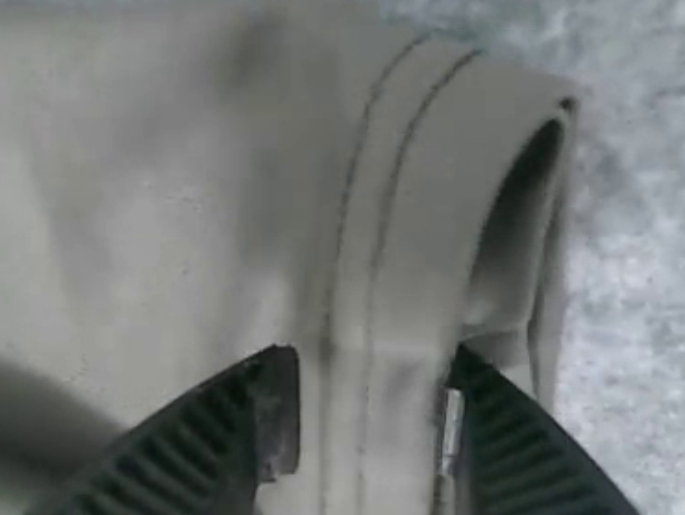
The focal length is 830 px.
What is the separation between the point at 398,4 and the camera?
0.113 m

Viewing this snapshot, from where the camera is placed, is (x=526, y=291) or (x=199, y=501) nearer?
(x=199, y=501)

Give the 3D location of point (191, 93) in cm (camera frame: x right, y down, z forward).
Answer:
(-2.0, -2.2, 11.1)

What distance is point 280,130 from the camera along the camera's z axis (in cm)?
11.3

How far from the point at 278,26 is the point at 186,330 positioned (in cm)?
5.1

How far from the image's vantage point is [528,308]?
0.405 feet

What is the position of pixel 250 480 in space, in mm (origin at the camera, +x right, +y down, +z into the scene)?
(-12, 30, 113)

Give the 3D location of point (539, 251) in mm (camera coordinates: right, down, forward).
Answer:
(28, -1, 117)

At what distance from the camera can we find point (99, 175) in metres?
0.117

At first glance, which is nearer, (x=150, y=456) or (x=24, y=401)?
(x=150, y=456)

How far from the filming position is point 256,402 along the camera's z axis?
115mm

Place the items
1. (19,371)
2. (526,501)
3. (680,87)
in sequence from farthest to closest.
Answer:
(19,371) > (680,87) > (526,501)

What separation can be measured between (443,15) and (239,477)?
0.220 feet

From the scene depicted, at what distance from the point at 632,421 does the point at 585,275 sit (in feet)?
0.112

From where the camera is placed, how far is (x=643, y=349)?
0.143m

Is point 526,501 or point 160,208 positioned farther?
point 160,208

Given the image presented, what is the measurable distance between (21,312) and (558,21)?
9.1cm

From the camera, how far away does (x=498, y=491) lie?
97 millimetres

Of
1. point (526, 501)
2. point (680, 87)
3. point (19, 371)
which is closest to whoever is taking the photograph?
point (526, 501)

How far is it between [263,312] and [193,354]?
0.015 m

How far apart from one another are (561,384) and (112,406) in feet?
0.256

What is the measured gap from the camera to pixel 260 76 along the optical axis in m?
0.110

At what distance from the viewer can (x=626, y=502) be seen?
0.094 meters
